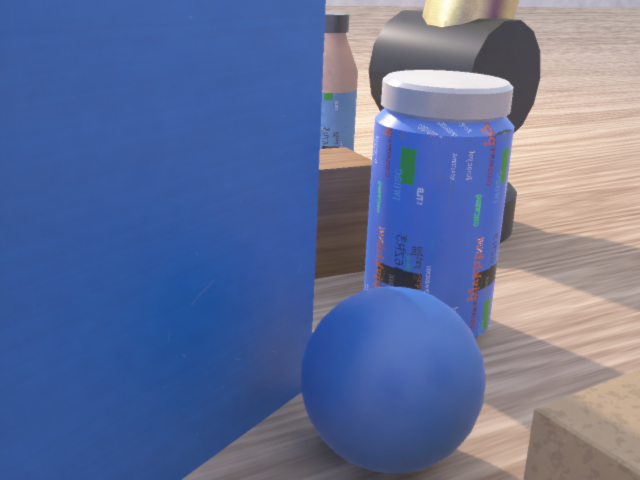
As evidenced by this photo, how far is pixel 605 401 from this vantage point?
21.6 centimetres

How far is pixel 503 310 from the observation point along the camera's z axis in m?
0.427

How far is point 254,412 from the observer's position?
311 millimetres

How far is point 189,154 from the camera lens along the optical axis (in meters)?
0.246

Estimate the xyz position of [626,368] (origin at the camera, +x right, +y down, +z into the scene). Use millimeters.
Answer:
(144, 61, 371)

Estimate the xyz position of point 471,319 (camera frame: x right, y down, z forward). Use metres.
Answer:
(0.072, 0.038, 0.376)

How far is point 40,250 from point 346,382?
0.107m

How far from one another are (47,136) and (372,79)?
34.8cm

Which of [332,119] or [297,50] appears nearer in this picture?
[297,50]

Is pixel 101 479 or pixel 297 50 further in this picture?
pixel 297 50

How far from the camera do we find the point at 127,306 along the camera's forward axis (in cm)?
23.7

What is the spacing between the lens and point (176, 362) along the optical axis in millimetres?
263

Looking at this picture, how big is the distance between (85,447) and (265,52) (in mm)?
139

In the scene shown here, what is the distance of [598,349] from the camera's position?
0.388 m

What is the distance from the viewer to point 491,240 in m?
0.368

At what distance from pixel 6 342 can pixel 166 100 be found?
0.268 ft

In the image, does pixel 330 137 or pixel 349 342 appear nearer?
pixel 349 342
